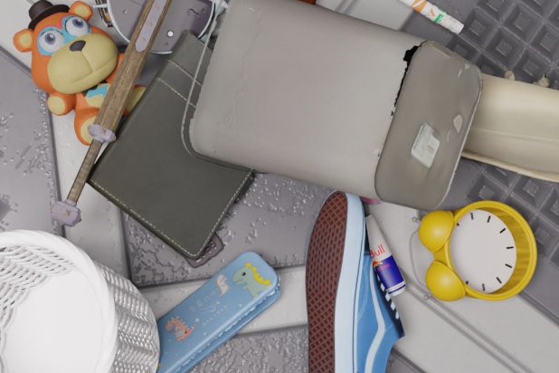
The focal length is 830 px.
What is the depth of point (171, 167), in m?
0.921
